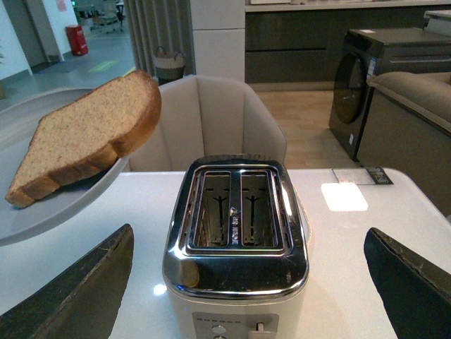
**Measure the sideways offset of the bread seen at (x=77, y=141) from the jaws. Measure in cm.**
left: 13.6 centimetres

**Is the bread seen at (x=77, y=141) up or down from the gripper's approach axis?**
down

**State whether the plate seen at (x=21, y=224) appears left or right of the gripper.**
left

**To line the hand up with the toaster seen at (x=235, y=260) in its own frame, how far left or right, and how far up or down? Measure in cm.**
right: 0.2 centimetres / down: 14.7 centimetres

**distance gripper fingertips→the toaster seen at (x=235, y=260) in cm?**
about 19.1 centimetres

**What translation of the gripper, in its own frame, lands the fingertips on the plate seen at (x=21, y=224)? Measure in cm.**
left: 17.1 centimetres / down: 7.7 centimetres / forward: 9.5 centimetres

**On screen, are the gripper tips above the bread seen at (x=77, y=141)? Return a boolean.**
false

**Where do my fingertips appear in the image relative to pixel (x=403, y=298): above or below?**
above

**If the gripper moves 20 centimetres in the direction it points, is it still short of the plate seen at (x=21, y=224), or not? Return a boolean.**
false

